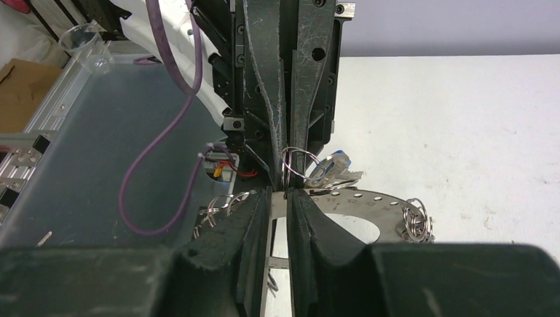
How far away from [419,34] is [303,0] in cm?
55.2

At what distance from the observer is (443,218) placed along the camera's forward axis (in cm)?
47.4

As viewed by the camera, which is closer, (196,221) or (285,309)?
(285,309)

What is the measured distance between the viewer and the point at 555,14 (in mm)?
562

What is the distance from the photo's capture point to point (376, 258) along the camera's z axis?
0.122 ft

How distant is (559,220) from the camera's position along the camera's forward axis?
450 millimetres

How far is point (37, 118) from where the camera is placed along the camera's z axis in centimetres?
70.3

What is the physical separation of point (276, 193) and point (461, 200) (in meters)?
0.443

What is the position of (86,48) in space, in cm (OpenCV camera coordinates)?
(-45.2, -25.7, 73.6)

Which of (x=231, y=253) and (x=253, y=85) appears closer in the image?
(x=231, y=253)

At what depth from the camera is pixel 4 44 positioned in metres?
2.069

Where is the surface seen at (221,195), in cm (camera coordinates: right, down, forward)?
(-9.0, 5.7, 48.9)

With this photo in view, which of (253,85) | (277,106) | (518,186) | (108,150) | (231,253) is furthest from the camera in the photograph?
(108,150)

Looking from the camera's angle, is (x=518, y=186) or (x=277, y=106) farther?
(x=518, y=186)

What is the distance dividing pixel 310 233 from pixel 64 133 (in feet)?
2.480

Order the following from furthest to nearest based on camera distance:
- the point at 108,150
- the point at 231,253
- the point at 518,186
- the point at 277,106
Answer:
1. the point at 108,150
2. the point at 518,186
3. the point at 277,106
4. the point at 231,253

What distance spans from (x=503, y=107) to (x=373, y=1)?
307mm

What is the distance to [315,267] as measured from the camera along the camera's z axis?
72 millimetres

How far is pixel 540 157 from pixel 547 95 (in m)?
0.143

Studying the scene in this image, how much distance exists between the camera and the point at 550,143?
51.4 centimetres

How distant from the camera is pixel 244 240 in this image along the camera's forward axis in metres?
0.086

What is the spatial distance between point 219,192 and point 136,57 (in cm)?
45.0

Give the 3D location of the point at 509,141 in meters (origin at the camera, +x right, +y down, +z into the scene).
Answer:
(0.390, -0.028, 0.525)
